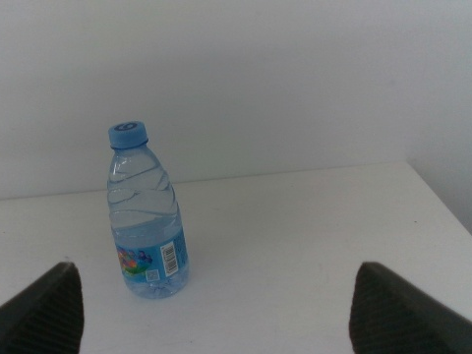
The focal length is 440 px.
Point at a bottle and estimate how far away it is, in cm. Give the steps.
Pixel: (147, 226)
Edges: (128, 122), (159, 297)
Size in the image = √((159 − 128)² + (297 − 122)²) = 178 px
Physical size ≈ 16.6 cm
Depth = focal length × physical size ÷ size in the image = 440 × 16.6 ÷ 178 = 41.0 cm
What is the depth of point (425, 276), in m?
0.402
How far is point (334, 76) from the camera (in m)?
0.578
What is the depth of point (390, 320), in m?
0.097
